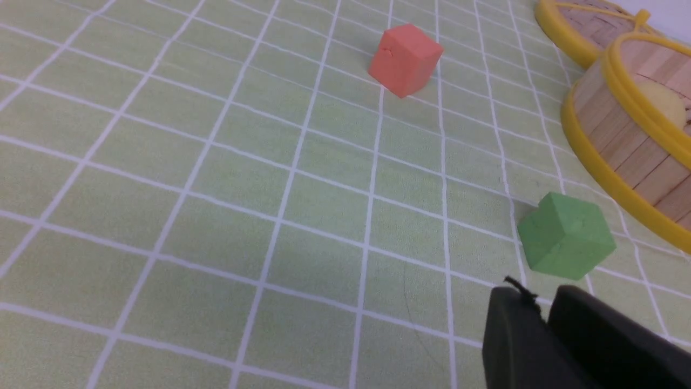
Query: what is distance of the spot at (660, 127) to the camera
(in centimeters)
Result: 33.4 cm
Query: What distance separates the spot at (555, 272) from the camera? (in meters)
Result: 0.288 m
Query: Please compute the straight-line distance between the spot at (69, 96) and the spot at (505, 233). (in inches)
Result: 10.1 in
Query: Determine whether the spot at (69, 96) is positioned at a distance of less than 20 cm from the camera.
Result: no
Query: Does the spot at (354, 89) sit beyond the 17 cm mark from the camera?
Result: yes
